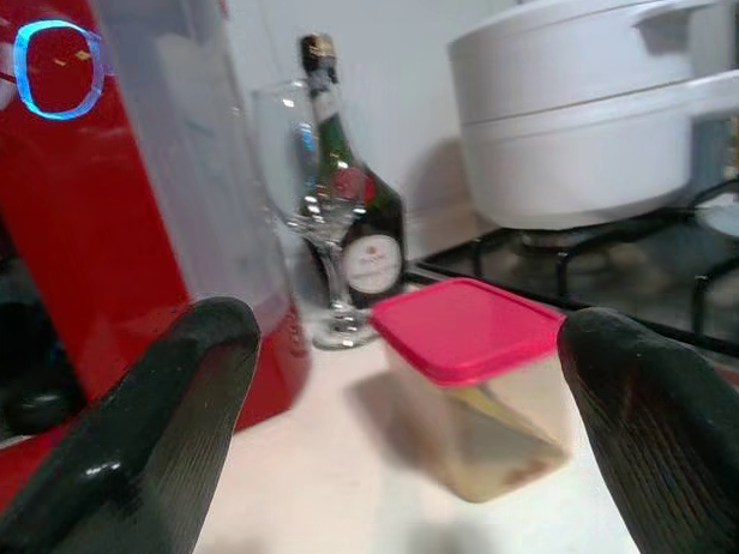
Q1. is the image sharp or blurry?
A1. It's fairly blurry and soft across most of the frame.

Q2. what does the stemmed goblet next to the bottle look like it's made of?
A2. clear glass

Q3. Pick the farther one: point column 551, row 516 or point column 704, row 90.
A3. Point column 704, row 90.

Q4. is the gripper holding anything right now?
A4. Doesn't look like it, the jaws are open around a lidded tub

